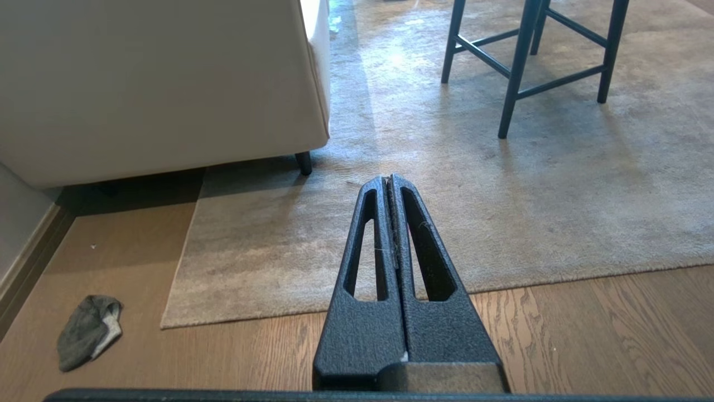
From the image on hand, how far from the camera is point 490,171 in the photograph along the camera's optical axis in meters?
1.035

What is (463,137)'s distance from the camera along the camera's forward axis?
1143 mm

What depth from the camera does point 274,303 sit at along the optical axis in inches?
33.31

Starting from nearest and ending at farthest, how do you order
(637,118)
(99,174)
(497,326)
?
(497,326)
(99,174)
(637,118)

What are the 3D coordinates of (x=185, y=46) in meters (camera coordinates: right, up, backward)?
(-0.354, 0.327, -0.736)

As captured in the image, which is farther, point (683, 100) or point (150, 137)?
point (683, 100)

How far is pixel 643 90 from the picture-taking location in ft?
3.899

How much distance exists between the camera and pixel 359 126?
1238mm

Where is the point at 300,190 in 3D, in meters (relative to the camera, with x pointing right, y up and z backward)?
(-0.171, 0.045, -1.075)

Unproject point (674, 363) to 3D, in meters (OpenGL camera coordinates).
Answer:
(0.602, -0.298, -0.681)

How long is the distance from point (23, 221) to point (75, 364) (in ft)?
1.481

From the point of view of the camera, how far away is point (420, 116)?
1.237 metres

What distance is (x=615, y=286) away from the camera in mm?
783

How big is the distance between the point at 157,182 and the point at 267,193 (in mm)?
405

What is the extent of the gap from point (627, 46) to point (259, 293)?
1589 mm

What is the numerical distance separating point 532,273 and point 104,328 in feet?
3.308

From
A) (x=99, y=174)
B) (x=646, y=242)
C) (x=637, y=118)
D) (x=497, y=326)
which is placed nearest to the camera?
(x=497, y=326)

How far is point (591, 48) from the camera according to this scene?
4.494 ft

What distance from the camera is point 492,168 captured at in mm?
1040

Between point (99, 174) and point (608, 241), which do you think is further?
point (99, 174)

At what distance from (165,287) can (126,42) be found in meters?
0.577

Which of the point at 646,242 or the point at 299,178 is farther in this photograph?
the point at 299,178

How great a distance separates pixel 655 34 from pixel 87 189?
2160mm
